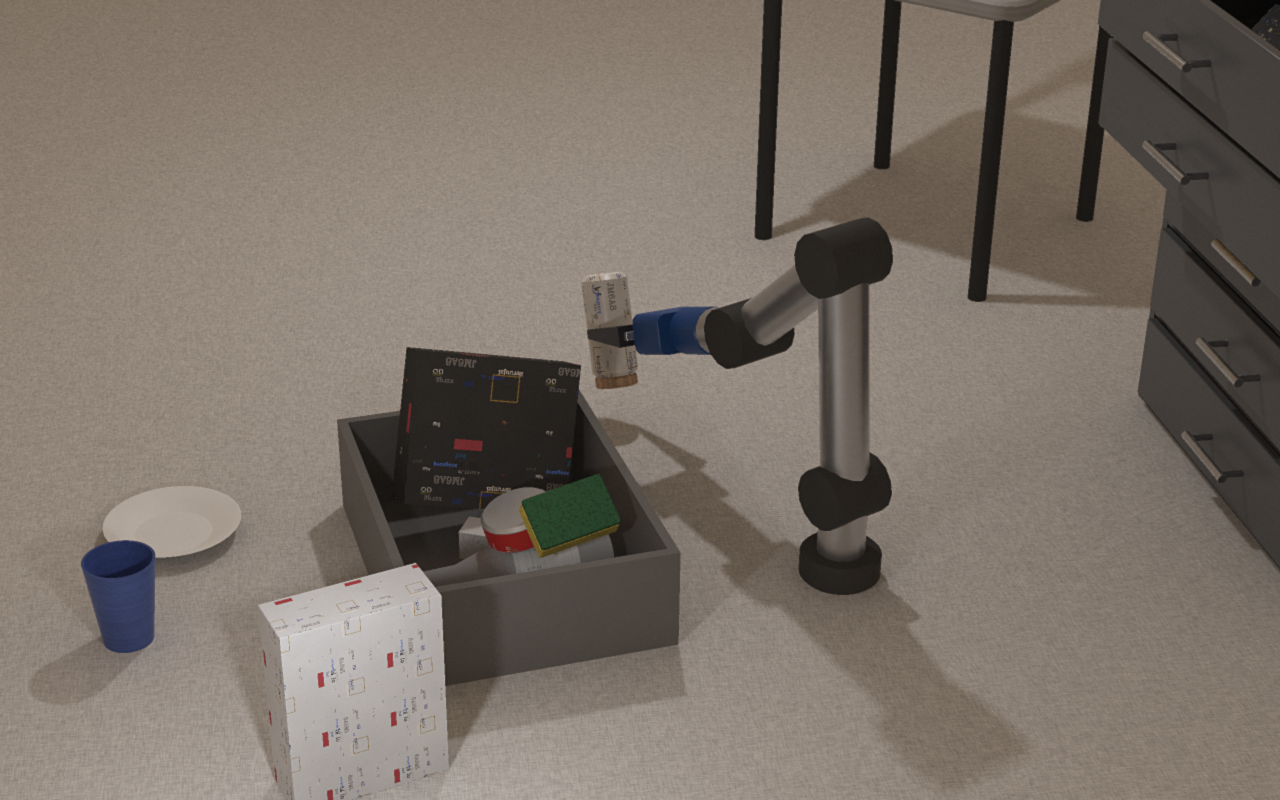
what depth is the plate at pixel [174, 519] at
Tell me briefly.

8.0 feet or so.

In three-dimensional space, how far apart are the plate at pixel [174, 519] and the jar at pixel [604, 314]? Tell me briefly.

Best guess: 2.0 feet.

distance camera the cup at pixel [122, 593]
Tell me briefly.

Maybe 7.0 feet.

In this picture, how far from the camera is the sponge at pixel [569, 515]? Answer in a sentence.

It's about 7.2 feet away.

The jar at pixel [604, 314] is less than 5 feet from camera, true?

no

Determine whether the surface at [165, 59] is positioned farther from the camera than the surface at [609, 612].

yes

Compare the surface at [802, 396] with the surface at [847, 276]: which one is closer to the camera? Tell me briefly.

The surface at [847, 276], it seems.

